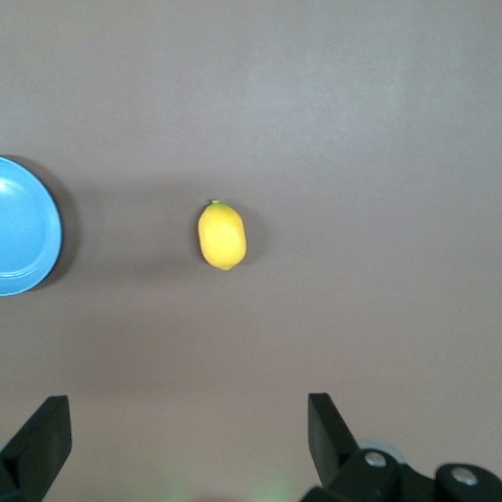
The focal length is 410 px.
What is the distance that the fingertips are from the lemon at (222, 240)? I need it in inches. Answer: Estimated at 14.0 in.
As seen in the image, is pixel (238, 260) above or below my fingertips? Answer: Pixel (238, 260) appears above the fingertips in the image.
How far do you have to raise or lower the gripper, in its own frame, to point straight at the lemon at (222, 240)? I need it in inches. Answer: Shift 1.4 in up.
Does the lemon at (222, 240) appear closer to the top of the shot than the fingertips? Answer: Yes.
